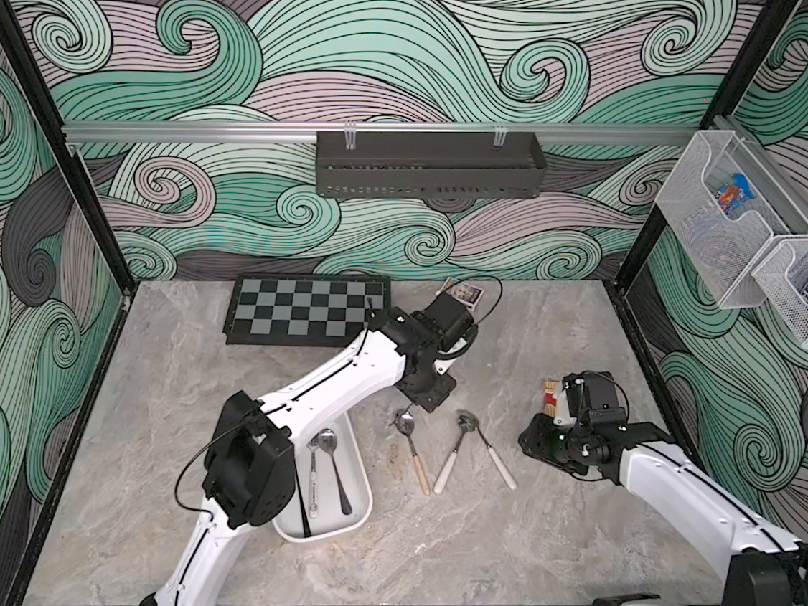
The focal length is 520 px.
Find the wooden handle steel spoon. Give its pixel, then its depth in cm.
(405, 421), 97.3 cm
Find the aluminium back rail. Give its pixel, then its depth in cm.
(382, 128), 95.3 cm
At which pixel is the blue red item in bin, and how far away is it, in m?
(733, 197), 0.848 m
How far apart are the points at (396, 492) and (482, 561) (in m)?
0.17
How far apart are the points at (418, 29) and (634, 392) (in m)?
0.80
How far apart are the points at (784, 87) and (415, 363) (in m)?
0.75
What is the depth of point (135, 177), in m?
1.06
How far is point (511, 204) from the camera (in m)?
1.12
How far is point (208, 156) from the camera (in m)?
1.03
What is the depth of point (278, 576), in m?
0.82
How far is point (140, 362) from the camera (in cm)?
110.0
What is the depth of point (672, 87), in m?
0.93
